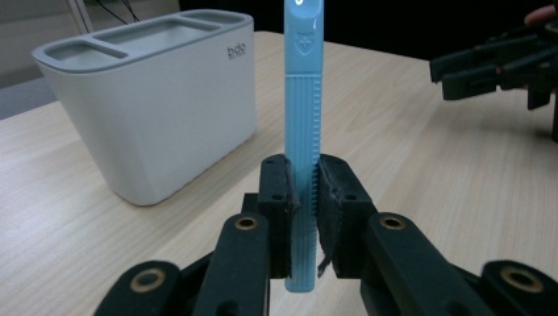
- dist the light blue toothbrush near <303, 132> to the white holder near <152, 92>? Roughly is fine.
- ~0.13 meters
- Which is farther away in this picture, pixel <84, 148> or the light blue toothbrush near <303, 132>?
- Pixel <84, 148>
- what depth is the white holder near <152, 92> at
Roughly is fine.
- ~0.18 meters
- What's the depth to pixel <142, 232>? Roughly is fine.
- ~0.20 meters
